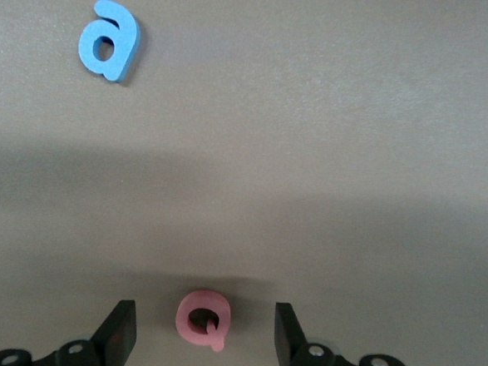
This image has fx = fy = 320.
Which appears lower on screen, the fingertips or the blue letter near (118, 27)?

The fingertips.

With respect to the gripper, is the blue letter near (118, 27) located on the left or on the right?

Left.

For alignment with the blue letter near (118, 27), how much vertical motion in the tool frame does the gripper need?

Up: 14.6 cm.

